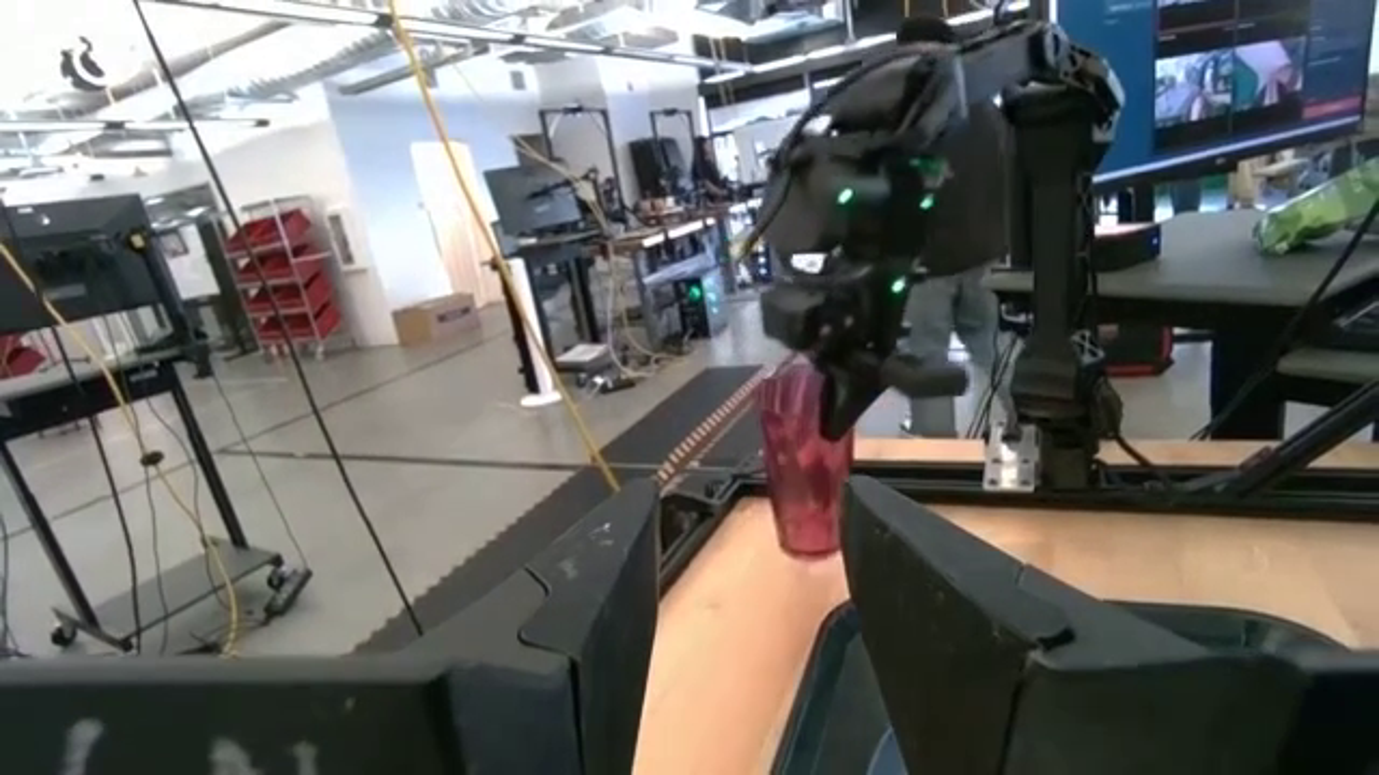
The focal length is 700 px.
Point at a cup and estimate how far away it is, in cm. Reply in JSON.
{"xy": [806, 459], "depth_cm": 62.0}
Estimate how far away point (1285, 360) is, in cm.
83.3
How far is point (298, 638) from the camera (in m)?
2.234
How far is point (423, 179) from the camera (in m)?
5.944
